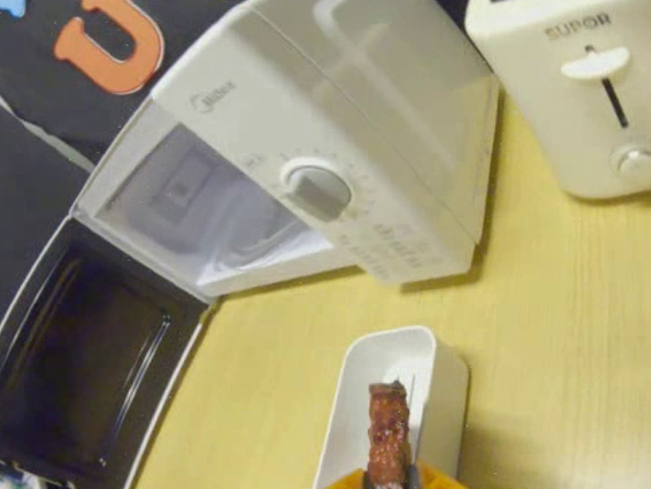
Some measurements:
Prompt: What distance separates the surface at 285,473 from the camera in cm? Reply in plain English.
Response: In camera coordinates, the surface at 285,473 has a depth of 29.9 centimeters.

Prompt: Let me know the depth of the surface at 185,305. Use cm. Reply in plain English.
Response: The camera's distance to the surface at 185,305 comes out to 55.9 centimeters.

Prompt: The surface at 185,305 to the surface at 75,269, how far in cm? Reply in plain English.
Response: Straight-line distance, the surface at 185,305 to the surface at 75,269: 16.3 centimeters.

Prompt: If you measured straight from the surface at 285,473 to the surface at 95,315 with a ruler, what would you get in cm? Reply in plain English.
Response: Measured in 3D, the distance from the surface at 285,473 to the surface at 95,315 is 34.3 centimeters.

Prompt: If you measured from the camera, would the surface at 200,391 or the surface at 577,316 be closer? Reply in plain English.
Response: Of the surface at 200,391 and the surface at 577,316, the one in front from the camera's view is the surface at 577,316.

Prompt: depth of the surface at 274,180
Use cm. Reply in plain English.
Response: Measured from the camera, the surface at 274,180 is 26.1 centimeters away.

Prompt: How much distance lies between the surface at 274,180 and the surface at 200,391, point to point in cm? Reply in plain English.
Response: The vector from the surface at 274,180 to the surface at 200,391 has a length of 35.1 centimeters.

